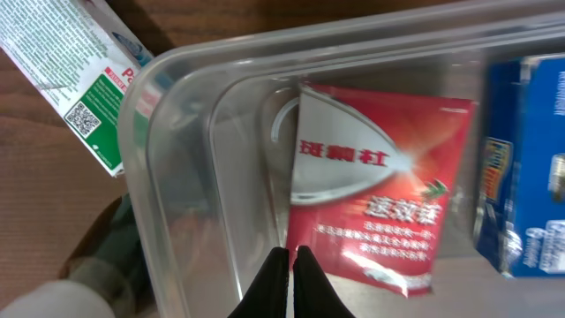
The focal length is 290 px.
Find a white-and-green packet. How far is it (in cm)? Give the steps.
Location: (79, 71)
Edges: (46, 99), (127, 29)
Apparent span = sqrt((127 - 46)^2 + (99 - 29)^2) = 107 px
True span: about 5.1 cm
Distance from the camera = focal length * true span / apparent span = 290 * 5.1 / 107 = 13.8 cm
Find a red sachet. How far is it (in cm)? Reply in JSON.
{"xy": [380, 203], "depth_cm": 11.7}
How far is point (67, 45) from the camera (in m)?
0.12
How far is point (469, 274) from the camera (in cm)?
16.8
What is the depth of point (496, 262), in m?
0.14
